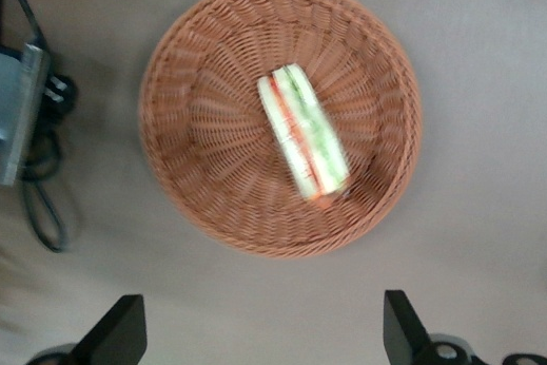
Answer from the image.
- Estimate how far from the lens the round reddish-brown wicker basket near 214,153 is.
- It's about 476 millimeters away.
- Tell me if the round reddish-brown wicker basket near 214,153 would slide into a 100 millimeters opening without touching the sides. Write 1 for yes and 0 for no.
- 0
